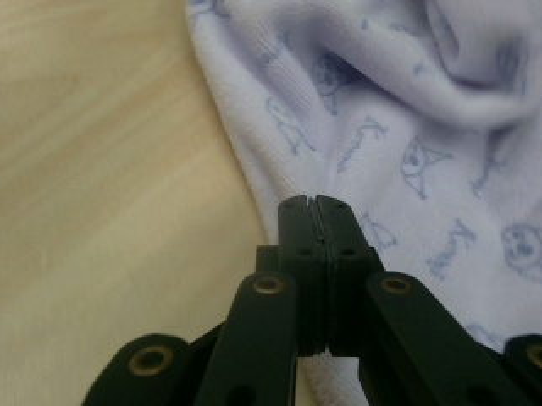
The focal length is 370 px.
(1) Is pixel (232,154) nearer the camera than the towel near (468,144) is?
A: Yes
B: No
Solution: A
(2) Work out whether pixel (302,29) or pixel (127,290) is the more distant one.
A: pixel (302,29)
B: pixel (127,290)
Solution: A
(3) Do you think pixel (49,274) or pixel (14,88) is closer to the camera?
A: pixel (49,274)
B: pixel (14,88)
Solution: A
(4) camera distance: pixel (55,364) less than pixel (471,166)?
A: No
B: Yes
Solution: B
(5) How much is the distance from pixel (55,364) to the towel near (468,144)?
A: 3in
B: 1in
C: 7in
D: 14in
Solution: C
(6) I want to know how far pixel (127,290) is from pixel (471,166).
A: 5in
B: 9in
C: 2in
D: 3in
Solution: A
